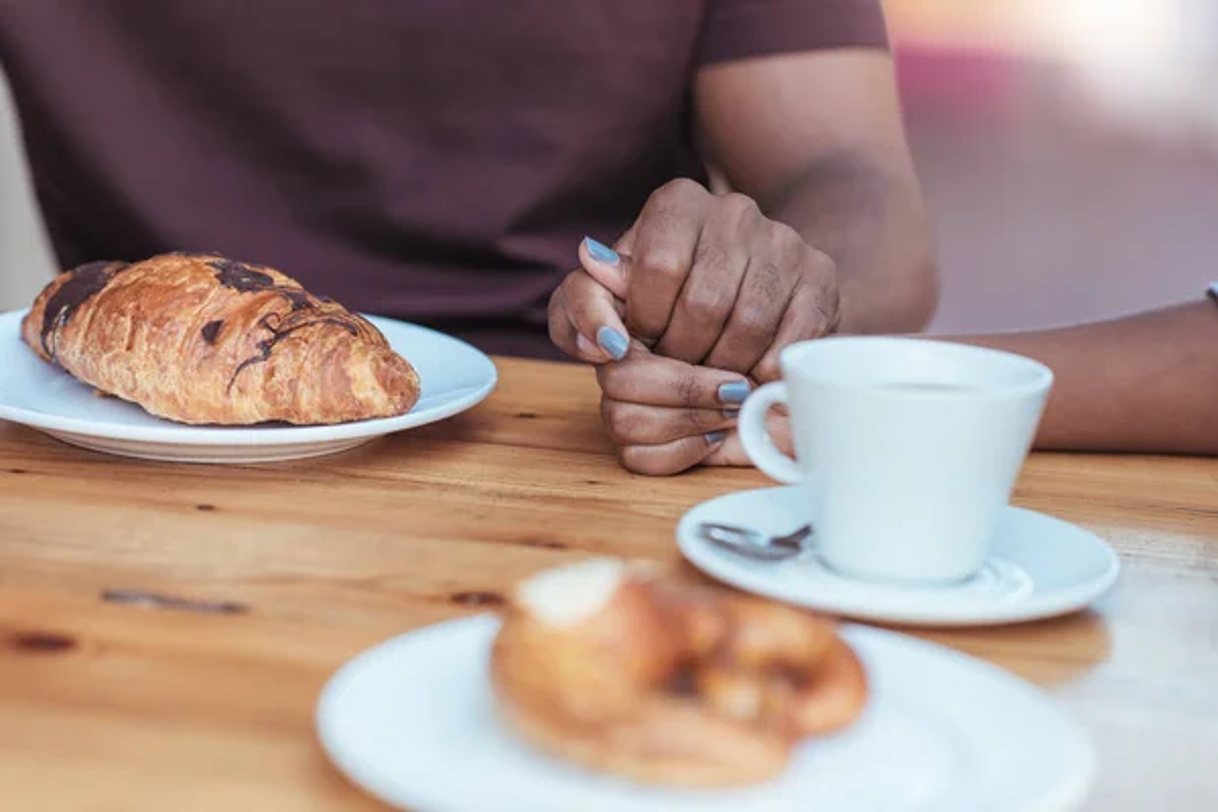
### Which one is deeper in the image, the white saucer at 989,597 or the chocolate croissant?
the chocolate croissant

### Could you check which is nearer to the camera, the point at 212,175 or the white coffee cup?
the white coffee cup

### Could you work out the distance between the white coffee cup at 902,451 and the chocolate croissant at 218,344, in millimeters?
around 329 mm

### Estimate how far from the lens the point at 910,439 is. I need it in millimeters.
around 758 mm

### From the camera's point of view, which is nearer: the point at 262,540 or the point at 672,342?
the point at 262,540

### Kindly provide the distance between the white saucer at 989,597 and the point at 212,175. I need it in millimeters.
around 700 mm

### Give an estimate of the distance between the point at 672,342 and the point at 910,439. I need it in millimeters.
around 239 mm

